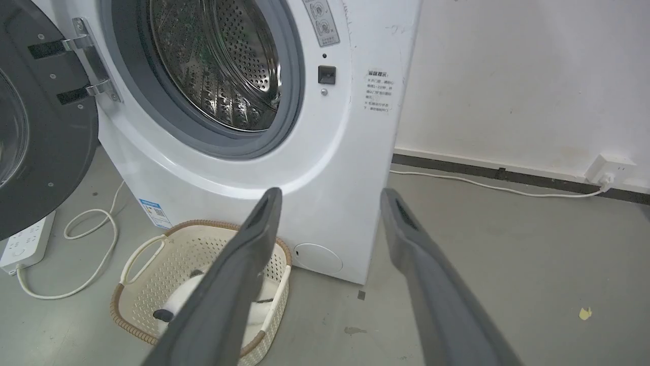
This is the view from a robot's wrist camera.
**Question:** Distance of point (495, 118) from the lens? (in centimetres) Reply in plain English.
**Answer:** Maybe 78.5 cm.

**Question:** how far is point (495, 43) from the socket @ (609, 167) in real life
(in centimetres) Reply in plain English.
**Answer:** It comes to 59.9 cm.

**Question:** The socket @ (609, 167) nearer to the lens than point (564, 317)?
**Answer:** No

